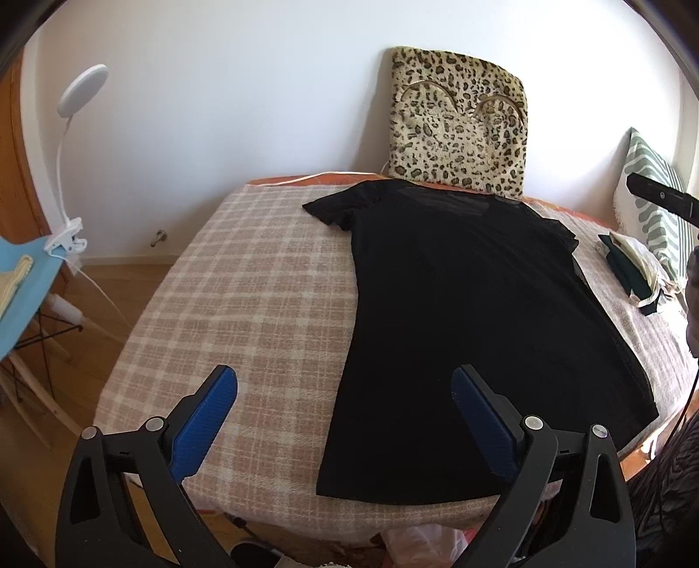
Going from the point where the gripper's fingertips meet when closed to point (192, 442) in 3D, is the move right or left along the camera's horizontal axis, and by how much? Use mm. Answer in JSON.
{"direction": "left", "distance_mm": 48}

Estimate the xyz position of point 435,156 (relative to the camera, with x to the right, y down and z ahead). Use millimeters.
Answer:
(212, -316, 551)

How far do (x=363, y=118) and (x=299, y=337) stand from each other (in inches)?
23.46

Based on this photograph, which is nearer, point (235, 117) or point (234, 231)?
point (234, 231)

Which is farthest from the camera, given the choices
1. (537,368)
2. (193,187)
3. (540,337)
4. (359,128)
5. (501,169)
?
(193,187)

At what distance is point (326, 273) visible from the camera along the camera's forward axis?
1.069ft

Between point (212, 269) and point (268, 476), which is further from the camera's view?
point (212, 269)

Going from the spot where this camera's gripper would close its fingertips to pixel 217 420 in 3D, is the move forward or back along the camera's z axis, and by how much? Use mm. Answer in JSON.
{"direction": "back", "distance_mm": 45}

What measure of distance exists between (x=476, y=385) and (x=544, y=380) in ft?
0.643

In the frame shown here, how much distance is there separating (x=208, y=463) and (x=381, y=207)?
1.373ft

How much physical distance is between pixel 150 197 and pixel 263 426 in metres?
0.927

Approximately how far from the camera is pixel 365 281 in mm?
305

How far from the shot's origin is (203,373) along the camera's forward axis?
0.220m

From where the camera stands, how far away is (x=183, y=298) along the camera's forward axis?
11.54 inches

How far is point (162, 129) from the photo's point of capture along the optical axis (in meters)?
0.571

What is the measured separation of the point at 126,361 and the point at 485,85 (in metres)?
0.856

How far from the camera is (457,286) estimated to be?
0.298m

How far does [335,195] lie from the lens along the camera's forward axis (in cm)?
47.4

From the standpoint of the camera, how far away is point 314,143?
0.634 meters

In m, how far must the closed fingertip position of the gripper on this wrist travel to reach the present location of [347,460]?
0.097

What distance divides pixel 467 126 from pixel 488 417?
26.28 inches

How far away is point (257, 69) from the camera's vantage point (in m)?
0.487

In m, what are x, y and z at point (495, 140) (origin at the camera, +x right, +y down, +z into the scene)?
(0.371, -0.372, 0.512)

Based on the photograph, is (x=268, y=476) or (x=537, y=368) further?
(x=537, y=368)

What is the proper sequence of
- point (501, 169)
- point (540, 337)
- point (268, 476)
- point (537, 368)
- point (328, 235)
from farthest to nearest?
1. point (501, 169)
2. point (328, 235)
3. point (540, 337)
4. point (537, 368)
5. point (268, 476)

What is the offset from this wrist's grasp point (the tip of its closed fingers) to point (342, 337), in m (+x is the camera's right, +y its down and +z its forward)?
(-0.002, 0.010, 0.127)

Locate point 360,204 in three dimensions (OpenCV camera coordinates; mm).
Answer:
(26, -146, 439)
